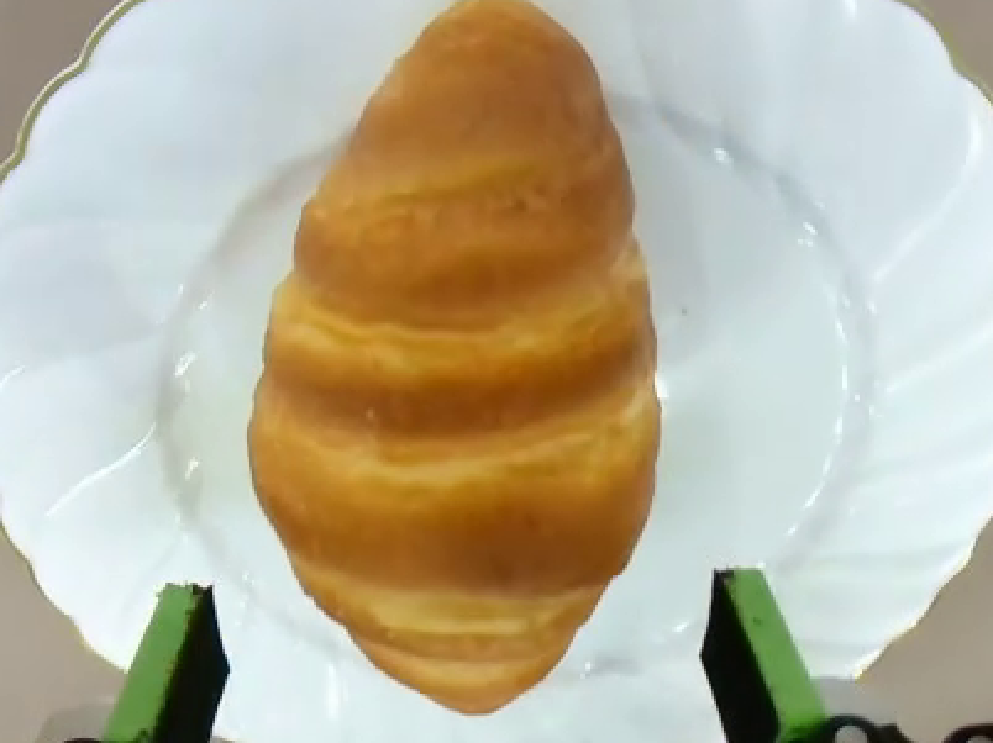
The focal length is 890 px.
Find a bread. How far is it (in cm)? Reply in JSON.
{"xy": [455, 351], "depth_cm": 12.4}
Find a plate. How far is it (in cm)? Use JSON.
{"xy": [816, 243], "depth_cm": 14.9}
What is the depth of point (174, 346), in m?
0.161
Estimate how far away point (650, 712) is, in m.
0.212
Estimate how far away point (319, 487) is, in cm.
13.4
